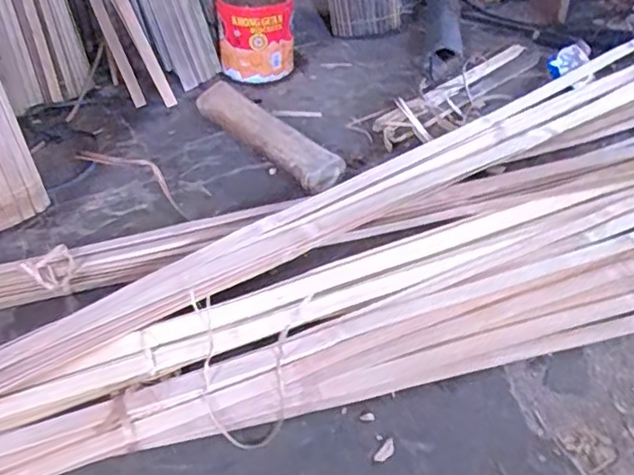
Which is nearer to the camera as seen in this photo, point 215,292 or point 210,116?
point 215,292

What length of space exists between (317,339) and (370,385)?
0.077 m

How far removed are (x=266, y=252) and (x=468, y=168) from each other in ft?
1.179

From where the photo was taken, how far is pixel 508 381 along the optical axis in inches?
28.01

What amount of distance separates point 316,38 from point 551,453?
943 millimetres

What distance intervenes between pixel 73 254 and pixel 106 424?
25.9 centimetres

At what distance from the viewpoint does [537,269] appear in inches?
31.73

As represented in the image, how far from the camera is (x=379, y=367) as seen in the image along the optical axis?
0.703 metres

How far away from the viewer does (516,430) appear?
0.664 metres

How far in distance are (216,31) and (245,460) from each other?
2.940 ft

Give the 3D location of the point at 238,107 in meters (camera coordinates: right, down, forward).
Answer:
(-0.137, -0.224, 1.033)

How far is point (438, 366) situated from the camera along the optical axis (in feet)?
2.357

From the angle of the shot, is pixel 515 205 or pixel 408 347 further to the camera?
pixel 515 205

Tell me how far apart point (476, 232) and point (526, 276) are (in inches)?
3.65

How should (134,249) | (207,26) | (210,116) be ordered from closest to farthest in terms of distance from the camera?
(134,249) → (210,116) → (207,26)

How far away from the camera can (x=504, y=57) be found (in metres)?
1.248

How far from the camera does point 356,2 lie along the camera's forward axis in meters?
1.268

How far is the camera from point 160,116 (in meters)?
1.104

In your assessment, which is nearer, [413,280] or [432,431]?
[432,431]

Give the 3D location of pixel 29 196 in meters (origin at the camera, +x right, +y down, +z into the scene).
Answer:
(-0.413, -0.059, 0.848)

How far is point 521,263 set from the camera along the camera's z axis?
31.78 inches

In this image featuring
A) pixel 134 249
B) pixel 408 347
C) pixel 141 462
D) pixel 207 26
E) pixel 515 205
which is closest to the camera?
pixel 141 462

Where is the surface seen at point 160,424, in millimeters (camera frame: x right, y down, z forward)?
(-162, 191, 630)
